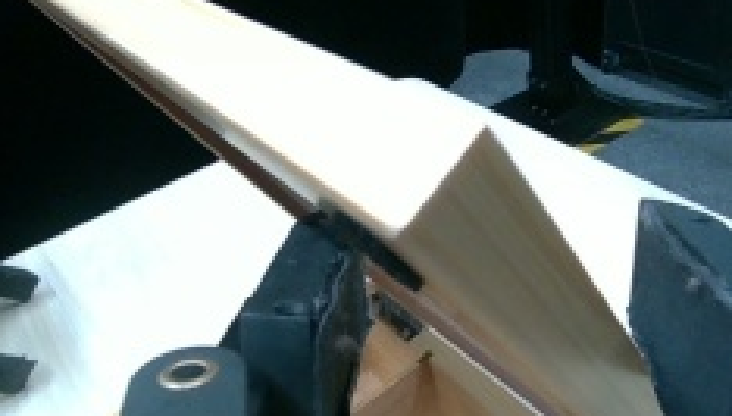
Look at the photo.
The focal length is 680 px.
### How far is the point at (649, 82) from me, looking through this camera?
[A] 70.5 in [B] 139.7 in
[A] 70.5 in

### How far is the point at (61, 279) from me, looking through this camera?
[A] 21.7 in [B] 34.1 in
[A] 21.7 in

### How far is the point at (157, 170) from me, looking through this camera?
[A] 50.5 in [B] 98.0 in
[A] 50.5 in

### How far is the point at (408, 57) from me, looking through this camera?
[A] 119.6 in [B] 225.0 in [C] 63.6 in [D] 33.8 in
[C] 63.6 in

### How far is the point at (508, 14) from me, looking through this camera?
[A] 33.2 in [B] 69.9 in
[B] 69.9 in

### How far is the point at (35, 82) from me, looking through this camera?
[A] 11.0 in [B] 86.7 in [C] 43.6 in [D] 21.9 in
[C] 43.6 in

